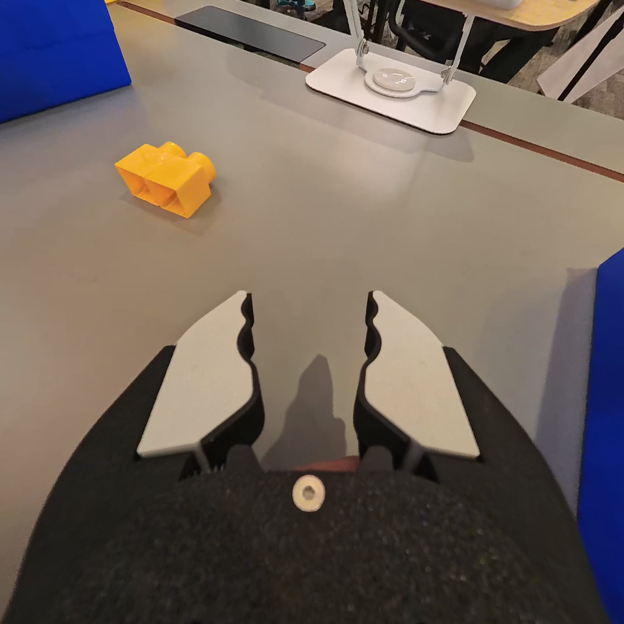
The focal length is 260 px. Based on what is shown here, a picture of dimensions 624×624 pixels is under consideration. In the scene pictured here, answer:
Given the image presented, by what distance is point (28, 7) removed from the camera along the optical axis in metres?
0.25

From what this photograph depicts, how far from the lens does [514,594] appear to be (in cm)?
3.8

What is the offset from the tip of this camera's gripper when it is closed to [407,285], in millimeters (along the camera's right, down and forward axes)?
(83, -13, 83)

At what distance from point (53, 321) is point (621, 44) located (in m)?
2.58

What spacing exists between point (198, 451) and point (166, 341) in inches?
5.90

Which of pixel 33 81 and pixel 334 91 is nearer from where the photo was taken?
pixel 33 81

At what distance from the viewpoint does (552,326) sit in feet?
0.71

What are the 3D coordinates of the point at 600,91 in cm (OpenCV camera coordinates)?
(235.1, -179.5, 213.4)

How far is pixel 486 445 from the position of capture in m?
0.06

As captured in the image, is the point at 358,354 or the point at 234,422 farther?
the point at 358,354

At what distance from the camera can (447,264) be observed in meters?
0.24

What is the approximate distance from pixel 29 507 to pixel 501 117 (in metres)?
0.62

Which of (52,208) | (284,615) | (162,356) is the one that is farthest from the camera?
(52,208)

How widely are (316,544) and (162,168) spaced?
280 millimetres

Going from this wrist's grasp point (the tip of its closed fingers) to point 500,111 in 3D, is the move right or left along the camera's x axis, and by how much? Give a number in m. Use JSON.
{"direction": "right", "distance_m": 0.276}

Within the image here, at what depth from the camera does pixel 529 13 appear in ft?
0.75

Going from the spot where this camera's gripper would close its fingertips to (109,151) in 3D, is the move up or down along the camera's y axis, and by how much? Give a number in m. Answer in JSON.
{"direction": "up", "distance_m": 0.163}

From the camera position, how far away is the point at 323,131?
32.9 centimetres

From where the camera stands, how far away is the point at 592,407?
0.18 metres

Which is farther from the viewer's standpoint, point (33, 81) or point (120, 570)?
point (33, 81)

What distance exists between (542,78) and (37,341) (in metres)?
2.47

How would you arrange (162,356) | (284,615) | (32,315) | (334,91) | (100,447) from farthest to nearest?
(334,91), (32,315), (162,356), (100,447), (284,615)

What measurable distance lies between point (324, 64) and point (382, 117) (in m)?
0.15

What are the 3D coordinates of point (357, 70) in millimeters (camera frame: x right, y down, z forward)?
(71, -374, 405)

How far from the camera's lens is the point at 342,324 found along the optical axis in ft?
0.67

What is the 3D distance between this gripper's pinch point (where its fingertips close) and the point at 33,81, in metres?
0.41

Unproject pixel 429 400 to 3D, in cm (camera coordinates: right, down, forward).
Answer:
(3.2, 2.4, 7.2)
